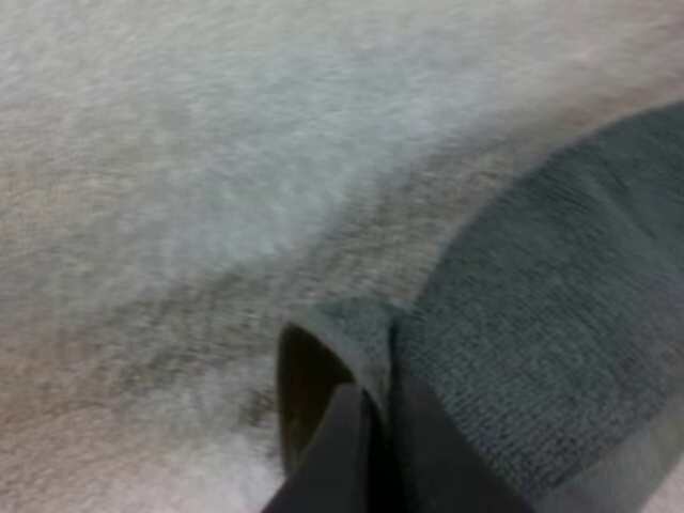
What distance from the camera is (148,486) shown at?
0.288m

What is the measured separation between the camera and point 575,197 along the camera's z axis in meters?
0.260

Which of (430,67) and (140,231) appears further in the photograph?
(430,67)

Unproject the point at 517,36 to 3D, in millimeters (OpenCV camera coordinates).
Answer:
(83, -120, 339)

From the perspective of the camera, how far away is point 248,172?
30.7 cm

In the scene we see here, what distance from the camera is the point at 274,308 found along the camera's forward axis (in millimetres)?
304

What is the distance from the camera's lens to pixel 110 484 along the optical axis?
11.21 inches

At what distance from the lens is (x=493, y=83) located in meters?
0.334

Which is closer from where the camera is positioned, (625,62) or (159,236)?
(159,236)

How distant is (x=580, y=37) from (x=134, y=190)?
0.788ft

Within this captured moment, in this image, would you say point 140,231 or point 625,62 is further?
point 625,62

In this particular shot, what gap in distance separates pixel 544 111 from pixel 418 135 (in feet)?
0.227

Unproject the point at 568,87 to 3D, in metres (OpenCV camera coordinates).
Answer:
(0.110, -0.095, 0.342)

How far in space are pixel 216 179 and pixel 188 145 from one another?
20 mm

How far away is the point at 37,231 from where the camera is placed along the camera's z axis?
0.287 meters

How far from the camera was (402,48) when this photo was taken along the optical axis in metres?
0.326

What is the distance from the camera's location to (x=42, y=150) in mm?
290

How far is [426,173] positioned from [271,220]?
8.0 centimetres

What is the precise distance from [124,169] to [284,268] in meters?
0.085

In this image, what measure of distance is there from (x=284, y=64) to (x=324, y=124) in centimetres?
3.4

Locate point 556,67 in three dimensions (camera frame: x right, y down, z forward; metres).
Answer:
(0.104, -0.104, 0.341)
